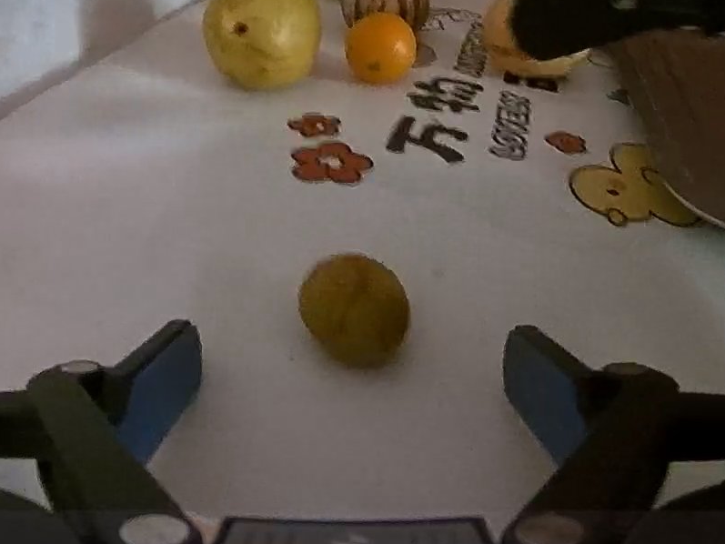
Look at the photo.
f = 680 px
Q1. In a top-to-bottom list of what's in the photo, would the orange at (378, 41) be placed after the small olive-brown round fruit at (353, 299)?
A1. No.

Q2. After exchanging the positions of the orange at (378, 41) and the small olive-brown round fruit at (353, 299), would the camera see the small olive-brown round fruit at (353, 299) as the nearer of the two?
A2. No.

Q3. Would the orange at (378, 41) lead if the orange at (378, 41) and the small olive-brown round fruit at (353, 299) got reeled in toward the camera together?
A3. No.

